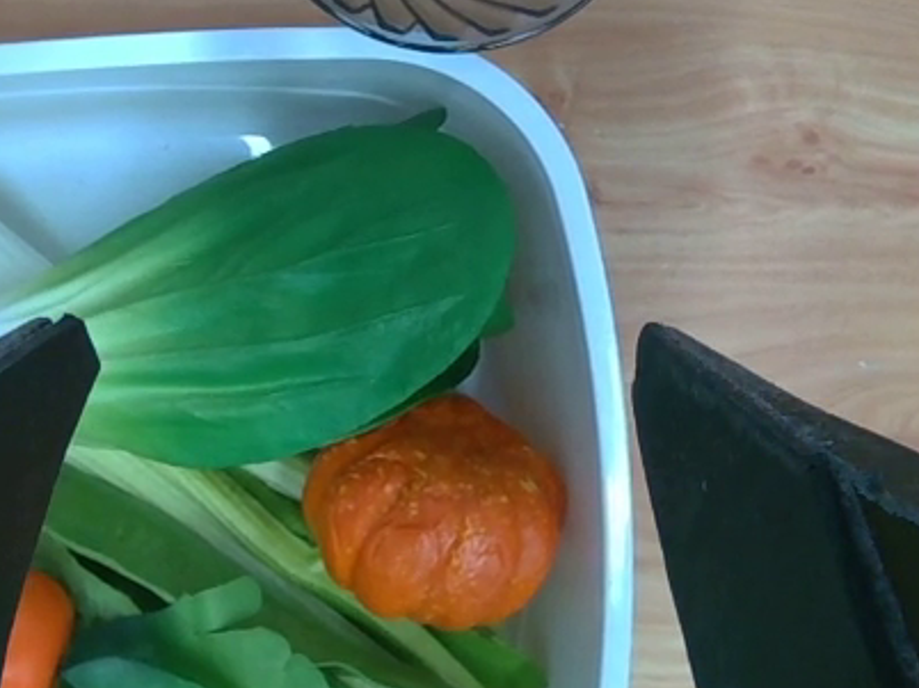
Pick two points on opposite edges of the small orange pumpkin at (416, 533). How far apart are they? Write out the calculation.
Physical size ~ 7.6 cm
Edges: (332, 575), (556, 466)
Size in pixels = sqrt((556 - 332)**2 + (575 - 466)**2) = 249 px
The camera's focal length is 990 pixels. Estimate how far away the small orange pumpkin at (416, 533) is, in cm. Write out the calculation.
Depth = focal length * physical size / size in pixels = 990 * 7.6 / 249 = 30.2 cm
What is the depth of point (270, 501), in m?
0.314
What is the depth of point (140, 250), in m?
0.280
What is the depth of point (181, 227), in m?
0.283
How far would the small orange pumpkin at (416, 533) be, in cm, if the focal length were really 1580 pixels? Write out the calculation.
Depth = focal length * physical size / size in pixels = 1580 * 7.6 / 249 = 48.2 cm
